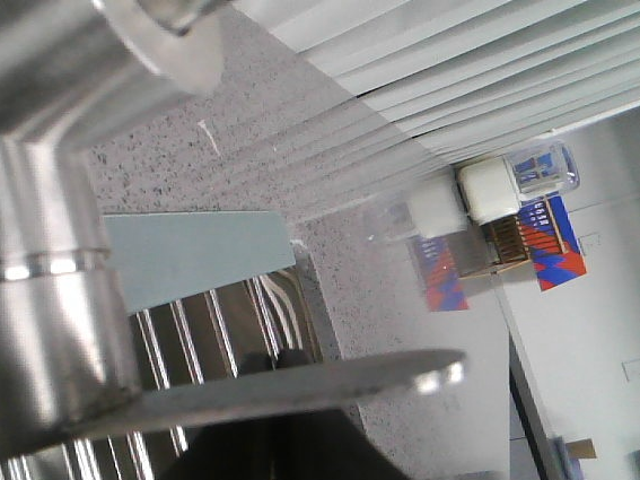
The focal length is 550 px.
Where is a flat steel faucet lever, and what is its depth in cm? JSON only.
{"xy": [378, 378], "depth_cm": 7.5}
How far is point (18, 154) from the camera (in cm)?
9.5
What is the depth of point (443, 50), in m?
0.596
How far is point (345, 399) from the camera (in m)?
0.083
